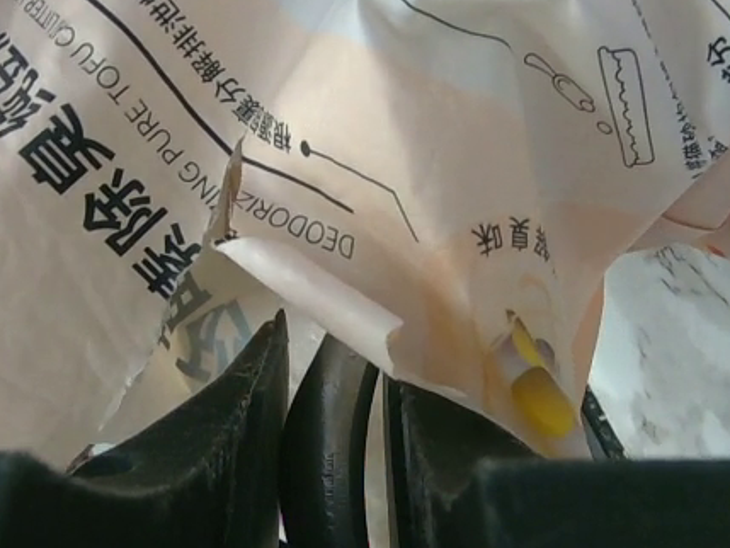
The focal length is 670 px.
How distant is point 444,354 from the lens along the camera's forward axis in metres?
0.094

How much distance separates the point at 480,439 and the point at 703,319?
17.5cm

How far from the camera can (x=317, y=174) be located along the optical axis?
0.100m

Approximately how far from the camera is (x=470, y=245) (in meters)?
0.096

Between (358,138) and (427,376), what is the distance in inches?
1.43

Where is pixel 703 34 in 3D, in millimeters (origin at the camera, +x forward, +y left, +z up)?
(108, -56, 40)

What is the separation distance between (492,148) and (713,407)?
0.177 m

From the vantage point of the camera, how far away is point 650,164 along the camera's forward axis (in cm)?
11.0

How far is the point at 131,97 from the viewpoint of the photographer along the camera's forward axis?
123mm

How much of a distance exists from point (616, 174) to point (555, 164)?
0.040ft

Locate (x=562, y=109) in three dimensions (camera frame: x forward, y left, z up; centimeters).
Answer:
(10.6, -3.2, 2.6)

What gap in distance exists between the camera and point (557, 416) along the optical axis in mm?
99

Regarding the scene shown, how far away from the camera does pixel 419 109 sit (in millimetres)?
98

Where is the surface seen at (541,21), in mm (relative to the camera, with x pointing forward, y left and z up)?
(102, -28, 39)

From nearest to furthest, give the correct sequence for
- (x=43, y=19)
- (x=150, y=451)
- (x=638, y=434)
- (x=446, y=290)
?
(x=150, y=451)
(x=446, y=290)
(x=43, y=19)
(x=638, y=434)

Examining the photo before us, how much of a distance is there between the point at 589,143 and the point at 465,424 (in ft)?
0.171

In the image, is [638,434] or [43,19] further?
[638,434]

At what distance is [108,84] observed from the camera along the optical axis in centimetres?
12.1

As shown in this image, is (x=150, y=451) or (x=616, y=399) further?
(x=616, y=399)

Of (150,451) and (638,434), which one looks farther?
(638,434)

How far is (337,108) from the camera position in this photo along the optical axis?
4.00 inches

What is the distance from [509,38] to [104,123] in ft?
0.241

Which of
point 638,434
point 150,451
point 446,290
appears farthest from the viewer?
point 638,434
